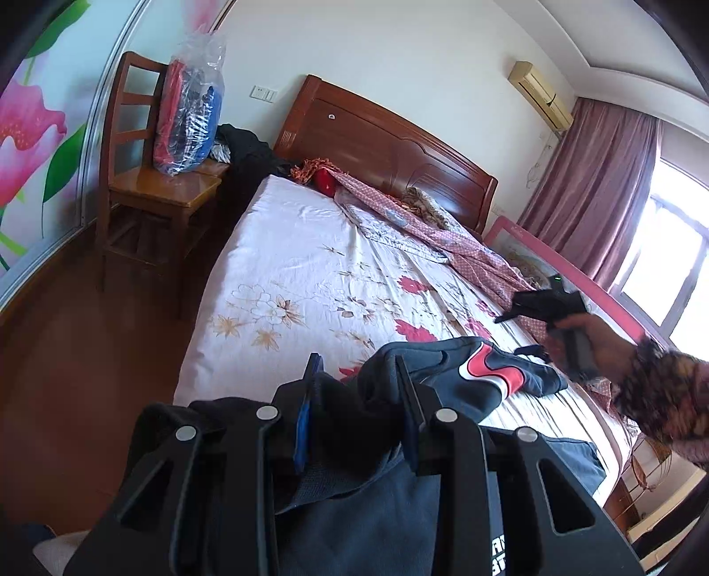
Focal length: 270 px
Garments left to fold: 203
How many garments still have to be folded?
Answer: There are 203 garments left to fold.
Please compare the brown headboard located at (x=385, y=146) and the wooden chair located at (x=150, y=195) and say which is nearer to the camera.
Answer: The wooden chair
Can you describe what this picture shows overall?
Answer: It is a bedroom seen past black gripper fingers that are holding dark clothing over the bed. A person's arm comes in from the right with a black handheld device. Daylight enters through the window on the right.
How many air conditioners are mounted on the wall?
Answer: Just one.
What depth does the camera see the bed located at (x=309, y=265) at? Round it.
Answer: 22 inches
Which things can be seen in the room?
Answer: There is a bed with floral bedding, a wooden chair, a filled clear plastic bag, dark clothing, an air conditioner, a curtain and a window.
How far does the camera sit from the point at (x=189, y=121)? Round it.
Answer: 28 inches
